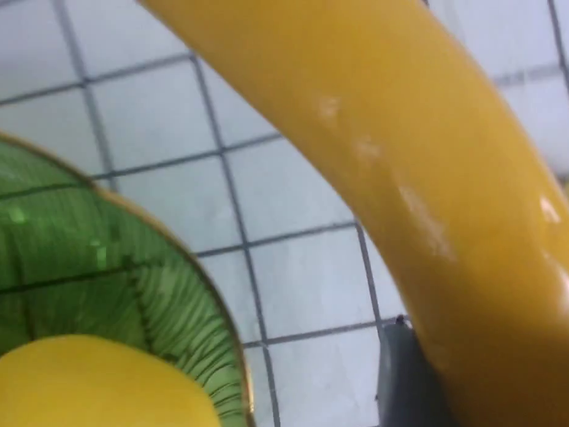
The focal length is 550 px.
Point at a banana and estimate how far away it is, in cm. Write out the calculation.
Position in the image: (441, 209)
Edge pixels: (366, 228), (514, 115)
Apparent span = sqrt((514 - 366)^2 + (228 - 115)^2) = 186 px
Actual span: about 2.6 cm
Depth = focal length * actual span / apparent span = 550 * 2.6 / 186 = 7.7 cm
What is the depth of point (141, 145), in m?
0.242
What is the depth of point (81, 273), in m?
0.241
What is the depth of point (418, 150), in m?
0.073
